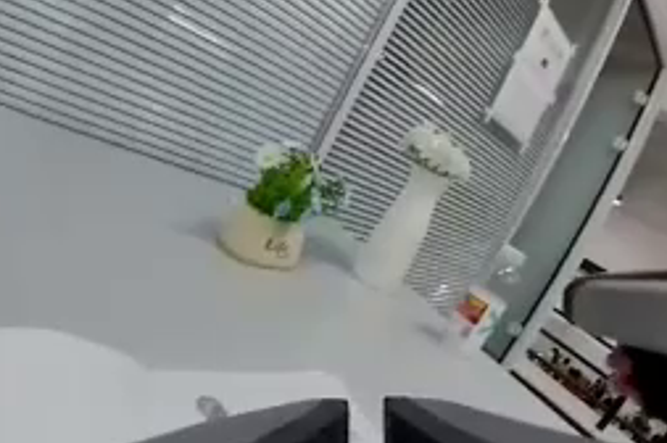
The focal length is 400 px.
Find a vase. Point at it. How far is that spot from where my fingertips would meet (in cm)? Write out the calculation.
Where the fingertips would meet: pixel (393, 380), depth ≈ 11.0 cm
Vase: pixel (272, 243), depth ≈ 56.5 cm
Ahead = object depth − fingertip depth = 56.5 − 11.0 = 45.5 cm
Right of the fingertips ≈ -14.4 cm
Down from the fingertips ≈ 1.3 cm
Total distance = √(ahead² + right² + down²) = √(45.5² + (-14.4)² + 1.3²) = 47.7 cm
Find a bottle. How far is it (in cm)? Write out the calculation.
Position in the image: (483, 304)
Edge pixels: (456, 345), (519, 250)
Span in pixels = √((519 − 456)² + (345 − 250)²) = 114 px
True span ≈ 17.8 cm
Depth = focal length × true span / span in pixels = 400 × 17.8 / 114 = 62.5 cm
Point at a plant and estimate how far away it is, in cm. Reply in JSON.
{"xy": [291, 188], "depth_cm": 54.6}
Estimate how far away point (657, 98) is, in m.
2.242
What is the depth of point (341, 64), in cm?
98.4
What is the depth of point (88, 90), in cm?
67.8
